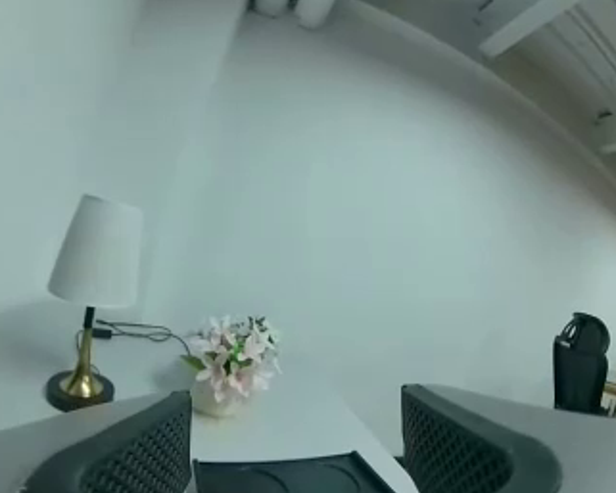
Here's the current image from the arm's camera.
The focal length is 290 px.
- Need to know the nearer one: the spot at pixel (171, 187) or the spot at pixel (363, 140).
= spot at pixel (171, 187)
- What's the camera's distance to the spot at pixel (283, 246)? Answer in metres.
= 1.285
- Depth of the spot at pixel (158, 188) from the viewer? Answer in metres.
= 0.940
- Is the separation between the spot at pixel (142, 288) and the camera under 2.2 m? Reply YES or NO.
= YES
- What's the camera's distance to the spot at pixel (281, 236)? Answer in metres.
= 1.283
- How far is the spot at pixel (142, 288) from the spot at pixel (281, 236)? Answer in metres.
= 0.616
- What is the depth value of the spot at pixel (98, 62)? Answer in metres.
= 0.747
